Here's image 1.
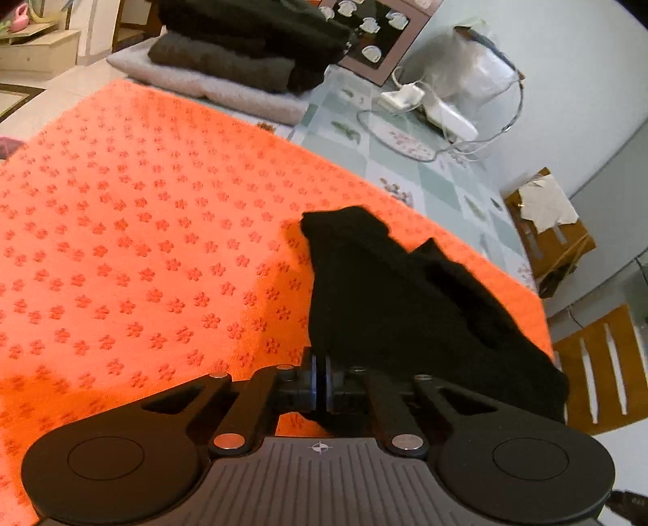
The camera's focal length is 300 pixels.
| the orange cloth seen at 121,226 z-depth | 0.204 m |
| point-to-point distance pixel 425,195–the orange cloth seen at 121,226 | 0.416 m |
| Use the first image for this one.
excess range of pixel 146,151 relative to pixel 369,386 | 0.160 m |
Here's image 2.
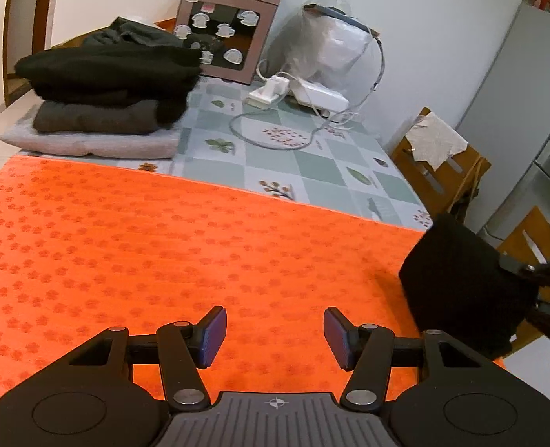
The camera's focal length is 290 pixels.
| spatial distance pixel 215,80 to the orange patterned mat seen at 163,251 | 0.652 m |
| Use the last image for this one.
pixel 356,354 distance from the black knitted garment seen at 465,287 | 0.235 m |
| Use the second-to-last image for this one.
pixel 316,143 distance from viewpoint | 0.384 m |
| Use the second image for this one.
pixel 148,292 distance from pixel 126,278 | 0.028 m |
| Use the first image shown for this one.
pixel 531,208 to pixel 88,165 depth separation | 0.747 m |
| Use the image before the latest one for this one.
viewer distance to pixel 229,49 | 0.292 m |
